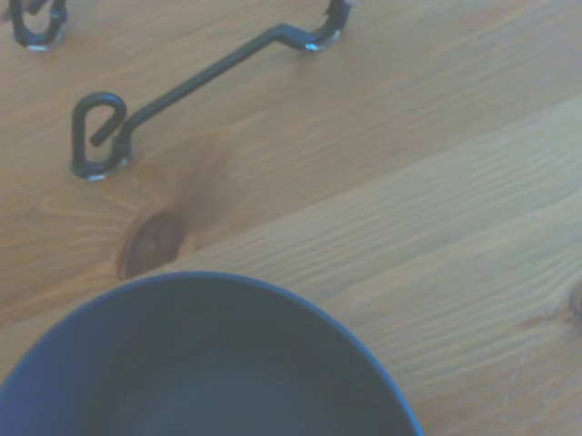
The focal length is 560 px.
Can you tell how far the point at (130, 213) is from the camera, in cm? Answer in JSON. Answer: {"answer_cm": 22.1}
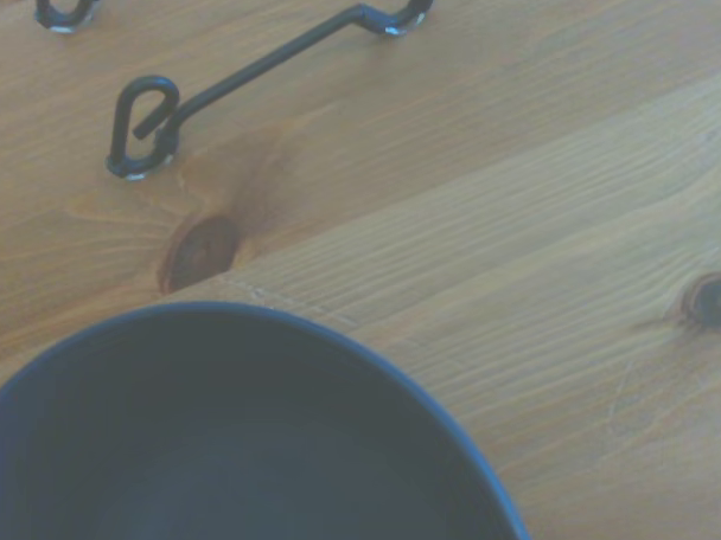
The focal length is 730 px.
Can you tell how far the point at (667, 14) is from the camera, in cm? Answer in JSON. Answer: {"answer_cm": 24.0}
